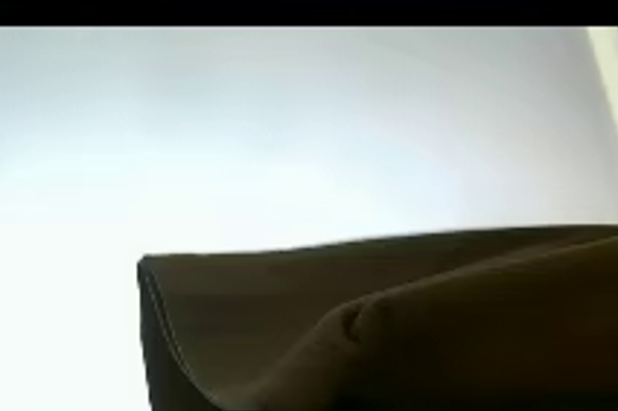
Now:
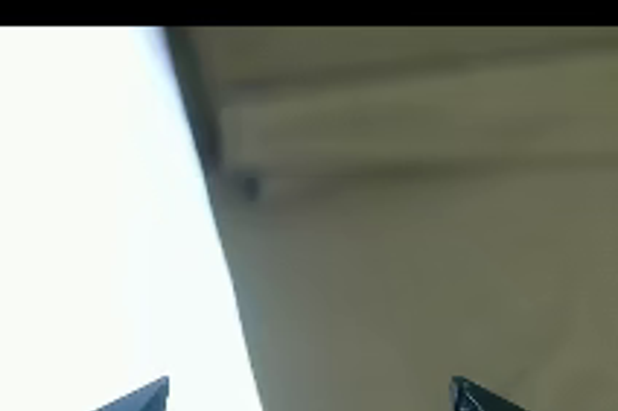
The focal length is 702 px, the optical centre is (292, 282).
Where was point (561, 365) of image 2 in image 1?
out of view
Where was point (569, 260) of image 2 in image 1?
out of view
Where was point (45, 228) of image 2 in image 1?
out of view
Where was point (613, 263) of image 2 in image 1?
out of view
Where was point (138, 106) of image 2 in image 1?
out of view
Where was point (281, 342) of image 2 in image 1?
out of view
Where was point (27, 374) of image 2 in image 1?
out of view
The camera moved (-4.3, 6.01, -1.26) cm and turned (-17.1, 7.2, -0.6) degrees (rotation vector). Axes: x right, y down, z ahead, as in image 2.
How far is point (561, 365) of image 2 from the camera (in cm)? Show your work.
Same point in image 1: out of view, so can't triangulate
Depth by eye ≈ 37.0 cm
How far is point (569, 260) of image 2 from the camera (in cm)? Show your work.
Same point in image 1: out of view, so can't triangulate
Depth by eye ≈ 37.3 cm
